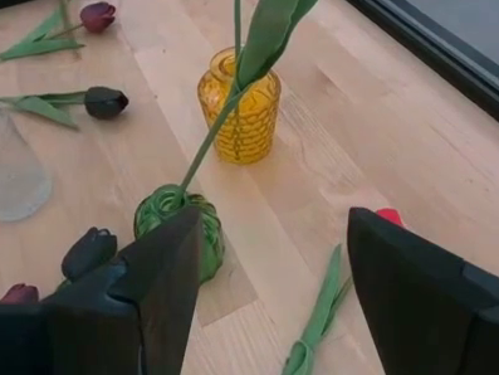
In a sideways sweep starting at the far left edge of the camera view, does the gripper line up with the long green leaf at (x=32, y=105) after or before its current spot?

Before.

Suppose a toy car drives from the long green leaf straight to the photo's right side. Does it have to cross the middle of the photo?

Yes.

